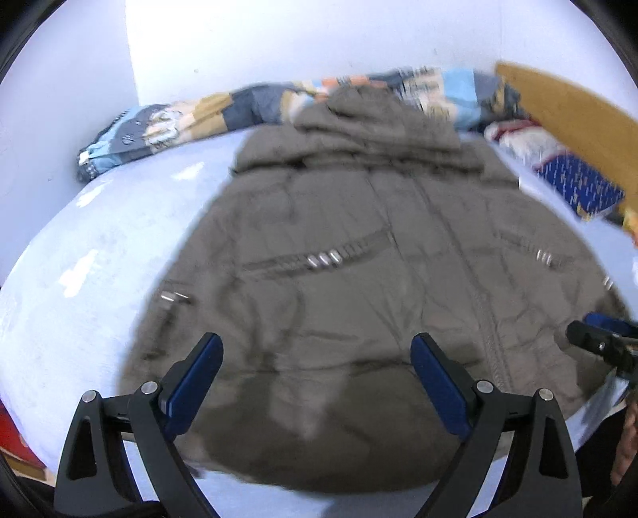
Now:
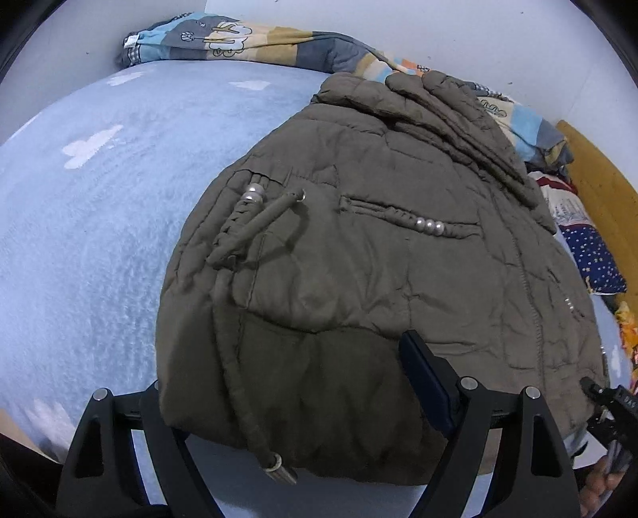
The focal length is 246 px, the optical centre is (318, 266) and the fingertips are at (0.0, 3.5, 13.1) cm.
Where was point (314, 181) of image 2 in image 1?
[213, 266]
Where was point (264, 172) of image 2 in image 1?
[174, 277]
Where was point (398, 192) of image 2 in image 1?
[289, 241]
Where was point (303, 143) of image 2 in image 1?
[204, 235]
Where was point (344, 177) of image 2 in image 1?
[241, 249]
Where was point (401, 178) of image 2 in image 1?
[297, 223]
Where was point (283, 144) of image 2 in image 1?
[189, 243]
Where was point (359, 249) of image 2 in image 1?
[243, 313]
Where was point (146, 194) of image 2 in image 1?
[121, 308]
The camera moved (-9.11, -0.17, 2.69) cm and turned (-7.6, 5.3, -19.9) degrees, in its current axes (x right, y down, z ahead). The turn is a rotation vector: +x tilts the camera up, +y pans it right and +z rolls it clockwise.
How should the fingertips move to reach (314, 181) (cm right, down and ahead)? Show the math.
Match in image 1: (213, 266)
Lens distortion: small
With the camera's turn undone = (213, 266) rotated by (7.6, -5.3, 19.9) degrees = (196, 191)
Parallax in x = 196 - 314 = -118 px
Pixels from centre = 196 - 318 = -122 px
Depth = (focal length · move right - pixels from centre · move ahead) / parallax = (246 · (-9.11) - (-122) · 2.69) / (-118) = (-2241.06 - (-328.18)) / (-118) = -1912.88 / (-118) = 16.2 cm
Right of the camera ≈ -0.3 cm
Down from the camera ≈ -5.9 cm
Offset = (right, down, depth) - fingertips = (-0.3, -5.9, 16.2) - (0.0, 3.5, 13.1) = (-0.3, -9.4, 3.1) cm
Between the fingers? no
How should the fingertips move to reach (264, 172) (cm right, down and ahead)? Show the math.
Match in image 1: (174, 277)
Lens distortion: too large to triangulate
Depth ≈ 13.8 cm
Right of the camera ≈ -3.2 cm
Down from the camera ≈ -5.7 cm
Offset = (right, down, depth) - fingertips = (-3.2, -5.7, 13.8) - (0.0, 3.5, 13.1) = (-3.2, -9.2, 0.7) cm
Between the fingers? no
